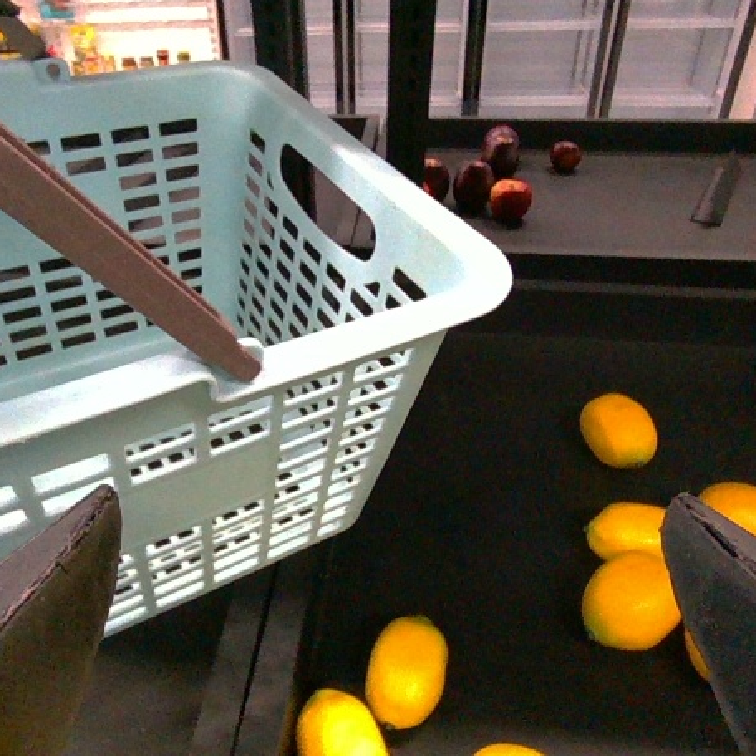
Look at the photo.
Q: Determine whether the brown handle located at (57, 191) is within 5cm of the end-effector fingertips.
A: no
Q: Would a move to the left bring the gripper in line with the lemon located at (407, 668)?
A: no
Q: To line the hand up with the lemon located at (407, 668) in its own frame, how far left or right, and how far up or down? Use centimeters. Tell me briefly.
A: Move the gripper 4.0cm right and 33.8cm down.
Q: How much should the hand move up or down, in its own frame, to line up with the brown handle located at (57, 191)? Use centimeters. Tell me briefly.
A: Go 2.9cm up.
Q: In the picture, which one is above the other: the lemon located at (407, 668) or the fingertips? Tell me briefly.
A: In the picture, the fingertips are above the lemon located at (407, 668).
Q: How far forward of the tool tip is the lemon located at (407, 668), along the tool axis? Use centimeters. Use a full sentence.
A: The fingertips would come level with the lemon located at (407, 668) after a forward move of 21.2cm.
